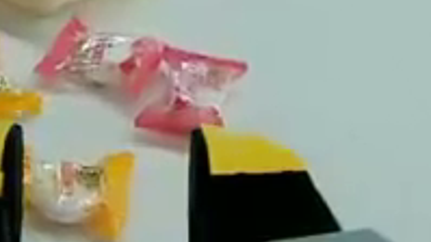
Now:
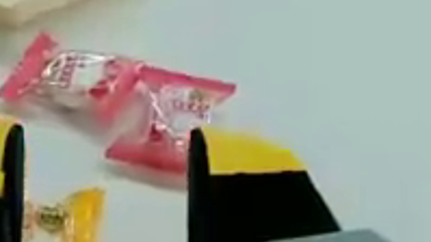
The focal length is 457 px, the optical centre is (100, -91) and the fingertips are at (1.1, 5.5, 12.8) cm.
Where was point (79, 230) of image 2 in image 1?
[112, 187]
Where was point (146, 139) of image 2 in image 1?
[170, 108]
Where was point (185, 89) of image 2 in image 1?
[203, 67]
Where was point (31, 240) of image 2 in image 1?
[70, 197]
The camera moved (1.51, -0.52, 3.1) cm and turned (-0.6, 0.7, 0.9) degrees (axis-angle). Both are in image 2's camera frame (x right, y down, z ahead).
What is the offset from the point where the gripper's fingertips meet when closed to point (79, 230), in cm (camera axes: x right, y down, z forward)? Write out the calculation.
In image 1: (112, 187)
Lens distortion: too large to triangulate
Estimated depth ≈ 15.0 cm
Right of the camera ≈ -0.9 cm
Down from the camera ≈ 12.9 cm
From the fingertips = (right, down, depth) − fingertips = (-0.9, 12.9, 15.0) − (1.1, 5.5, 12.8) = (-2.0, 7.4, 2.2) cm
Would the fingertips close on that exact spot? no
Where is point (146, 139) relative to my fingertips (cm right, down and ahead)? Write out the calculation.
In image 1: (170, 108)
Lens distortion: too large to triangulate
Estimated depth ≈ 19.0 cm
Right of the camera ≈ 2.1 cm
Down from the camera ≈ 10.6 cm
From the fingertips = (right, down, depth) − fingertips = (2.1, 10.6, 19.0) − (1.1, 5.5, 12.8) = (1.0, 5.1, 6.2) cm
Would the fingertips close on that exact spot? no
